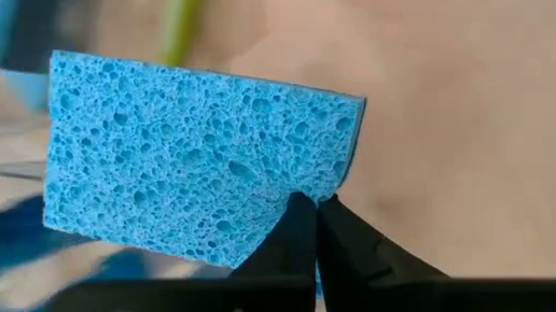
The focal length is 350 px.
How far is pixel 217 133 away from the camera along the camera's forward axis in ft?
0.350

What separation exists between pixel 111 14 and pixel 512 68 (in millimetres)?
291

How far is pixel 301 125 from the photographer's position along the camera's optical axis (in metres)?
0.102

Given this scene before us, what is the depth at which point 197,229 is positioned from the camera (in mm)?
113

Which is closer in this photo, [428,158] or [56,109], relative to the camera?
[56,109]

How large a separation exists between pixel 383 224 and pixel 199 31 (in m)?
0.190

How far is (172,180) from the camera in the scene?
111mm

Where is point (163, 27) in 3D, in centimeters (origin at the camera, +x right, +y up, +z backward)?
(-8.8, 9.9, -26.9)

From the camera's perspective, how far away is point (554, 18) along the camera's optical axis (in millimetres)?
181

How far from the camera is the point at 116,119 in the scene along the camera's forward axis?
110 mm

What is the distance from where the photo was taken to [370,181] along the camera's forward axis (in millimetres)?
231

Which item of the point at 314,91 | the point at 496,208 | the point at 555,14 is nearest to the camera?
the point at 314,91

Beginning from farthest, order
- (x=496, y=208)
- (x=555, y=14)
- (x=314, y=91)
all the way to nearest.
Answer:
(x=496, y=208) > (x=555, y=14) > (x=314, y=91)

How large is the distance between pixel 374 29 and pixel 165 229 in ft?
0.569

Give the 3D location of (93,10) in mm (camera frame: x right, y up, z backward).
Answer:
(-154, 122, -290)

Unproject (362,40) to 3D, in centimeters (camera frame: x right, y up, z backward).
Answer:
(5.4, 7.3, -21.8)

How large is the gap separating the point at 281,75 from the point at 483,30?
12.5cm

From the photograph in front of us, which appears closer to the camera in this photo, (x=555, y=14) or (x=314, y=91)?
(x=314, y=91)

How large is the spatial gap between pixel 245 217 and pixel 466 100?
16.2 cm

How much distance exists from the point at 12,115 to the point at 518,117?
0.429 metres

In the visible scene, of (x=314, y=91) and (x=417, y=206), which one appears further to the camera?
(x=417, y=206)

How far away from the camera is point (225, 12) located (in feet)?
0.815

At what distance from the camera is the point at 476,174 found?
8.15 inches
